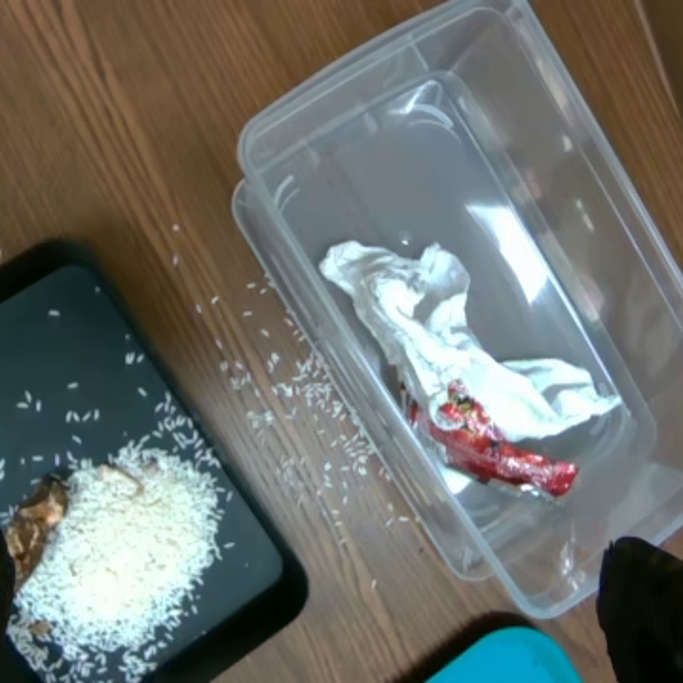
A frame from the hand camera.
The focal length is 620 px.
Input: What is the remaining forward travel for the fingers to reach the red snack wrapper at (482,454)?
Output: 25.9 cm
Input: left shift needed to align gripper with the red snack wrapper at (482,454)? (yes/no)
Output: no
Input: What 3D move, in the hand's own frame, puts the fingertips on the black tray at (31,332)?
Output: left 17.4 cm / down 9.0 cm / forward 27.6 cm
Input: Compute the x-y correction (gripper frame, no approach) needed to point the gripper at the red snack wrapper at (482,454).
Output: right 11.2 cm / down 16.9 cm
